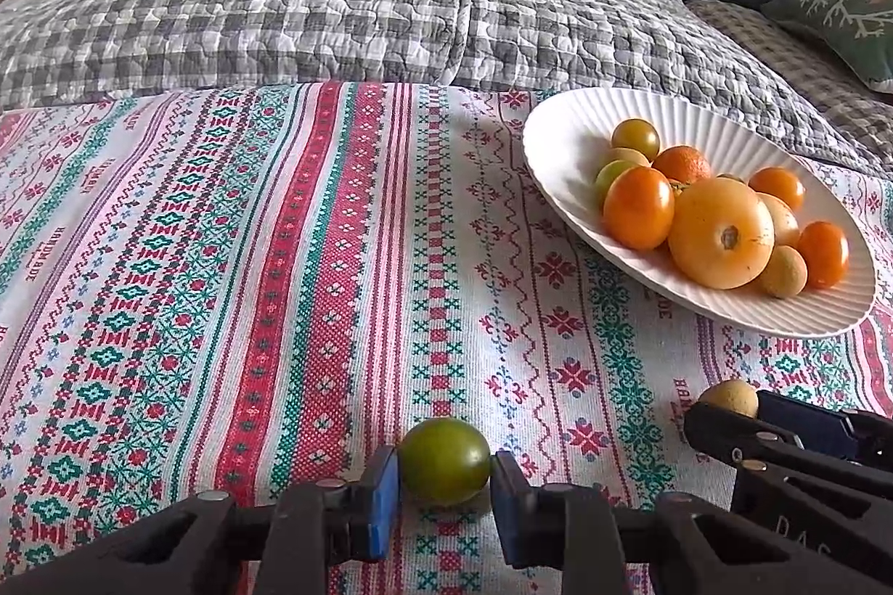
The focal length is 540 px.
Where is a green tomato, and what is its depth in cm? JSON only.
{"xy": [446, 461], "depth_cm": 14.6}
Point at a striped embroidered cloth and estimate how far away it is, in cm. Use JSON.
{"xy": [170, 313], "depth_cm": 20.6}
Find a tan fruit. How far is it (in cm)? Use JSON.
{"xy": [727, 397], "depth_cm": 18.7}
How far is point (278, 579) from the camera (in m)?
0.069
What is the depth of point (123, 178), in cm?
26.5
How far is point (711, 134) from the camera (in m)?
0.311
